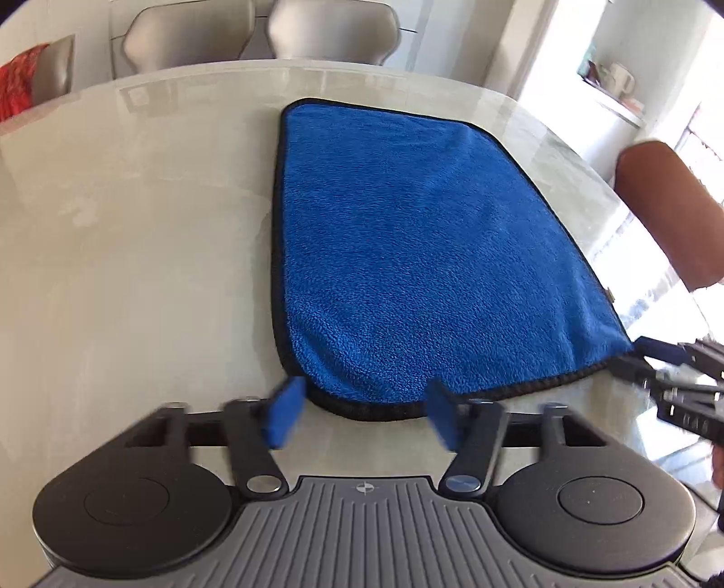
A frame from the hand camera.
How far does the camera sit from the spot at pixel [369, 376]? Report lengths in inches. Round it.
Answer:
7 in
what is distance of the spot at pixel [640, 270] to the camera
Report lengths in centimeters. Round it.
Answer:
31 cm
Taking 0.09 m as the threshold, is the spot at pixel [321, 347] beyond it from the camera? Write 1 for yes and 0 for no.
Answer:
1
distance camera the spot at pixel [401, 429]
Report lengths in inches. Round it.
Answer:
6 in
